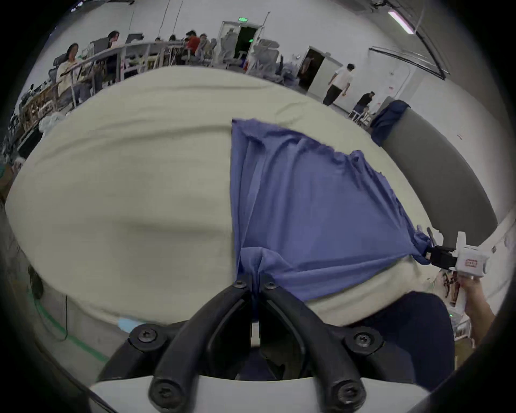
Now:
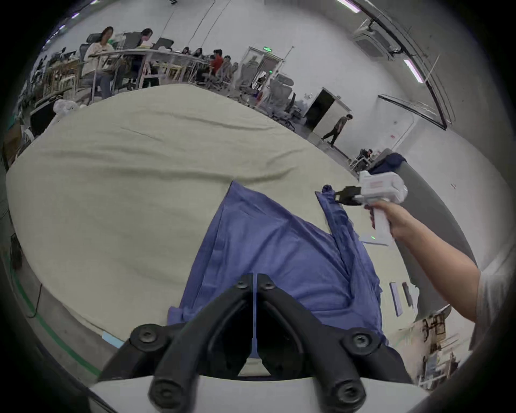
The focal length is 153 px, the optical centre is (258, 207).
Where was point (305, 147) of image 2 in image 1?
[307, 100]
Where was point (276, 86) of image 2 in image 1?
[261, 52]
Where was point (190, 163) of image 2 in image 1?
[196, 119]
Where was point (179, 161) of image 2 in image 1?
[184, 120]
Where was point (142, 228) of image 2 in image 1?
[156, 185]
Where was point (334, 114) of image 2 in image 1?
[327, 70]
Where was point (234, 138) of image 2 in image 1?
[235, 96]
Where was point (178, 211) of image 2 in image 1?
[195, 161]
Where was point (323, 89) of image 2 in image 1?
[310, 48]
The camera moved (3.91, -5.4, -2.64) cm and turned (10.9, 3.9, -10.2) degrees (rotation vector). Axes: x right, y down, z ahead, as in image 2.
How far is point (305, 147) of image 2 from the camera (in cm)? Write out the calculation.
Match in image 1: (307, 100)
Lens distortion: too large to triangulate
Estimated depth ≈ 101.5 cm
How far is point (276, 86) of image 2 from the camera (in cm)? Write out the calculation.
Match in image 1: (261, 52)
Lens distortion: too large to triangulate
Estimated depth ≈ 221.9 cm
